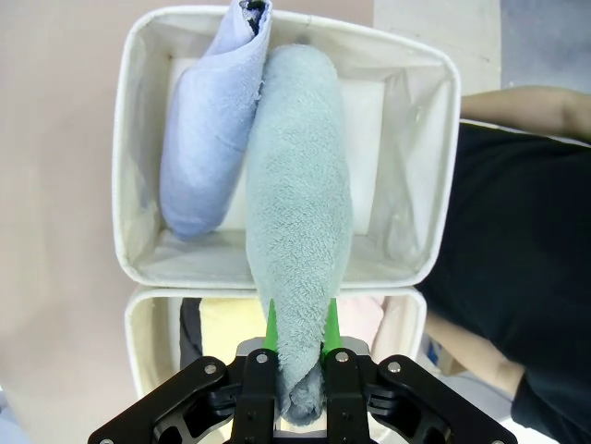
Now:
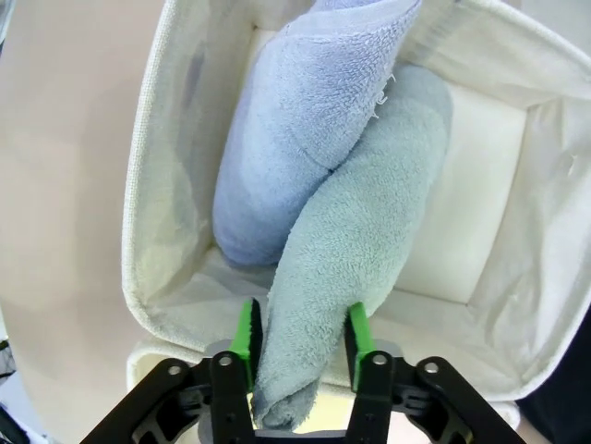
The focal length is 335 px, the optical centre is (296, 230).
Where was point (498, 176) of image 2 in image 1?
[368, 134]
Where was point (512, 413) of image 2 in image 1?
[415, 295]
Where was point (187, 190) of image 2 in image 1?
[143, 183]
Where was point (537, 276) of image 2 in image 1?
[408, 196]
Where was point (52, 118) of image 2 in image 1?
[11, 154]
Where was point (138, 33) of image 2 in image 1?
[78, 72]
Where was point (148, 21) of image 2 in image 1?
[84, 62]
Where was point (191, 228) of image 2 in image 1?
[149, 212]
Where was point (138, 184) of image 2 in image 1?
[119, 177]
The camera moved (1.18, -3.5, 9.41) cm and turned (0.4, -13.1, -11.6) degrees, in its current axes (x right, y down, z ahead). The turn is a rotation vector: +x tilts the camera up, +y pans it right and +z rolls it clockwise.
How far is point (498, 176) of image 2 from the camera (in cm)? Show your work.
Match in image 1: (368, 134)
Lens distortion: too large to triangulate
Depth by eye: about 26.1 cm
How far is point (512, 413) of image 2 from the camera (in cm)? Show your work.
Match in image 1: (415, 295)
Lens distortion: too large to triangulate
Depth by eye: about 17.4 cm
